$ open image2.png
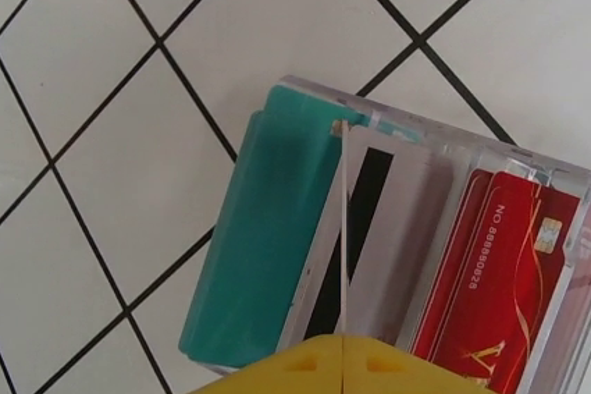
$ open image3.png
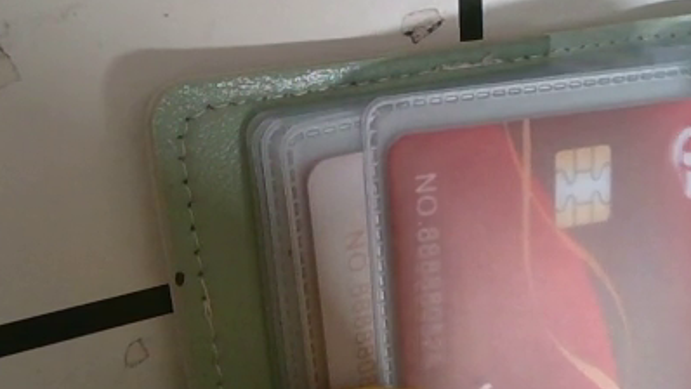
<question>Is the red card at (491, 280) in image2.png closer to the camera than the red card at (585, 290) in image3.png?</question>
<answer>No.</answer>
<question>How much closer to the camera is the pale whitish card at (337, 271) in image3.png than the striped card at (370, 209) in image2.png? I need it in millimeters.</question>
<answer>84 mm.</answer>
